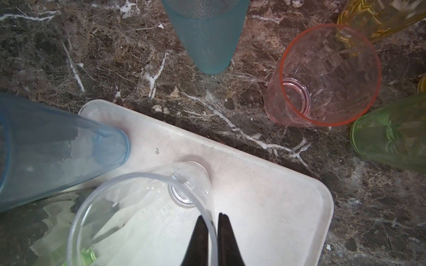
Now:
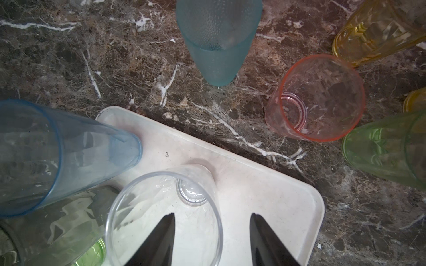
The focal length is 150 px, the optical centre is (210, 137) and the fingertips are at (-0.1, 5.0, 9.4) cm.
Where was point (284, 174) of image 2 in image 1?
[287, 168]
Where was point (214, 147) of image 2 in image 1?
[209, 141]
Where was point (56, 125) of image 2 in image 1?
[7, 115]
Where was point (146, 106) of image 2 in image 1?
[134, 98]
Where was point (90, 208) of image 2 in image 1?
[72, 211]
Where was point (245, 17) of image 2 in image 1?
out of view
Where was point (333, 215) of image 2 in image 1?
[343, 212]
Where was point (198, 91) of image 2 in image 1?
[189, 81]
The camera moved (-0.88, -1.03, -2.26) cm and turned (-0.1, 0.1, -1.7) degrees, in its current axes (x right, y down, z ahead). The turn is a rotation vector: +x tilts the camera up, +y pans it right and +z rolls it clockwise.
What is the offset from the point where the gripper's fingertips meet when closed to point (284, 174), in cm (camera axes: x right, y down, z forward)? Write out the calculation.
In image 1: (287, 168)
Lens distortion: small
With the camera's turn undone = (287, 168) rotated by (0.1, -0.1, 1.7) degrees = (286, 170)
Parallax in y = 170 - 174 = -4 px, too small to triangulate
Depth by eye ~ 22.4 cm
Right of the camera ~ 11.0 cm
Down from the camera ~ 5.2 cm
Offset = (right, down, depth) - fingertips = (11.0, 5.2, 22.4) - (-0.1, 5.0, 9.4) = (11.1, 0.2, 13.0) cm
Would the fingertips close on that exact spot? no
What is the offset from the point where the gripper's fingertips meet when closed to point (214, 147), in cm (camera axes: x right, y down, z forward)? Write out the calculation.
In image 1: (209, 141)
Lens distortion: small
With the camera's turn undone = (209, 141) rotated by (0.1, -0.1, 1.7) degrees = (209, 141)
Parallax in y = 141 - 147 = -6 px, too small to triangulate
Depth by eye ~ 23.5 cm
Right of the camera = (x - centre x) * depth / focal length = (214 - 210) * 23.5 / 150 = 0.6 cm
Down from the camera = (y - centre y) * depth / focal length = (147 - 137) * 23.5 / 150 = 1.6 cm
Offset = (right, down, depth) - fingertips = (0.6, 1.6, 23.5) - (-0.1, 5.0, 9.4) = (0.7, -3.4, 14.1) cm
Would the fingertips close on that exact spot? no
